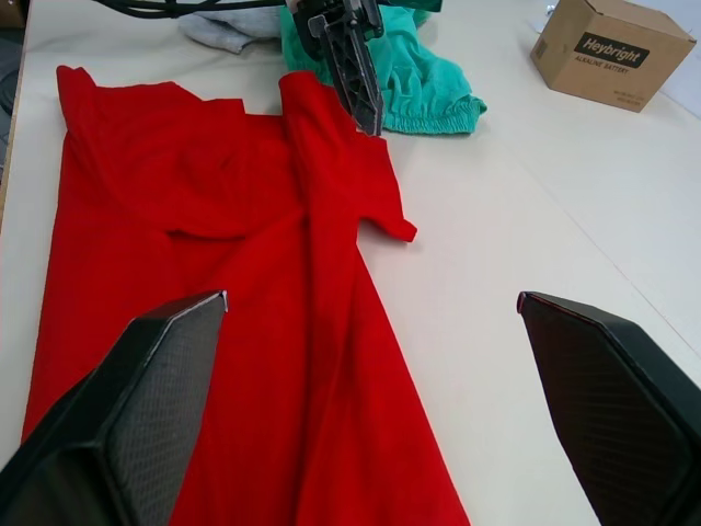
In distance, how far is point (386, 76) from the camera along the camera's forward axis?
39.4cm

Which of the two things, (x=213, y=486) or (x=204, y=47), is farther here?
(x=204, y=47)

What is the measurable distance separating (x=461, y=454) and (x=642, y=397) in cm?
15.0

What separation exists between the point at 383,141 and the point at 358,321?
0.168m

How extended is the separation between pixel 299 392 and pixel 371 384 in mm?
34

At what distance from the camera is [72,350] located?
0.180m

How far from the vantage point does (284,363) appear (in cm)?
20.4

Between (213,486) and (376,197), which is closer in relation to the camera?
(213,486)

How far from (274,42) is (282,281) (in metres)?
0.301

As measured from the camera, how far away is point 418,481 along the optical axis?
0.177m

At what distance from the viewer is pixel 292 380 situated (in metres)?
0.200

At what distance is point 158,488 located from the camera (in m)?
0.065

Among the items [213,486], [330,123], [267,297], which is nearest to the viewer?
[213,486]

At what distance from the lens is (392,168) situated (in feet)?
1.048

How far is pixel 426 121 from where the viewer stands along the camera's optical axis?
39.6 cm

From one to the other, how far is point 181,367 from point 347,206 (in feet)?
0.668

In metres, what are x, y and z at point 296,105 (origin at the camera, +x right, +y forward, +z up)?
(-0.040, 0.311, 0.112)

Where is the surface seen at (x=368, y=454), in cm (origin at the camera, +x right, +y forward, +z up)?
(0.7, 18.1, -8.1)

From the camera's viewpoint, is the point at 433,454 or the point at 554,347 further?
the point at 433,454

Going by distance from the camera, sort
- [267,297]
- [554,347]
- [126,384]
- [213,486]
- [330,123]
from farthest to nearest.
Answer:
[330,123] → [267,297] → [213,486] → [554,347] → [126,384]

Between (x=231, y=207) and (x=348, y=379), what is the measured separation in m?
0.127

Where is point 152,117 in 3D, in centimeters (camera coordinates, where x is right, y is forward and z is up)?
(-13.7, 29.5, 9.9)

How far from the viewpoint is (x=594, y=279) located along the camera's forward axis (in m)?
0.311
